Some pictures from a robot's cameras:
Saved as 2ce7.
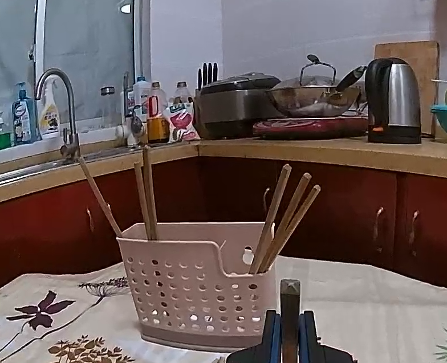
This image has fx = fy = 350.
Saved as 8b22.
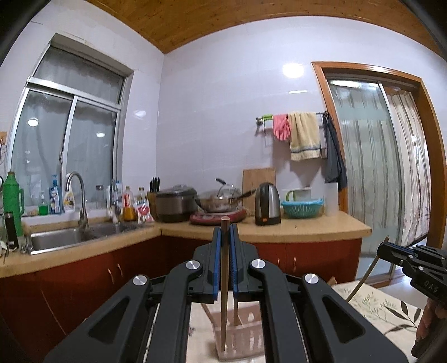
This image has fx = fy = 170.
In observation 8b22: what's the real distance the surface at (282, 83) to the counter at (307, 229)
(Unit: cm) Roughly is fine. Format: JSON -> {"result_cm": 120}
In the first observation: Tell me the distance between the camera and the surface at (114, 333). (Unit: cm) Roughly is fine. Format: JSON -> {"result_cm": 46}
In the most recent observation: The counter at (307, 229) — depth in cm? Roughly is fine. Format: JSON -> {"result_cm": 72}
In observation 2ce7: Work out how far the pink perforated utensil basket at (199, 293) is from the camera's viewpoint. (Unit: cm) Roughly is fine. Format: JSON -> {"result_cm": 38}
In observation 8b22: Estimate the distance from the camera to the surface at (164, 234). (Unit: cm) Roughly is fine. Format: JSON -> {"result_cm": 95}
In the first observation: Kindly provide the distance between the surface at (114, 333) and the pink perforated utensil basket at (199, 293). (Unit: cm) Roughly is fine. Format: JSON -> {"result_cm": 18}
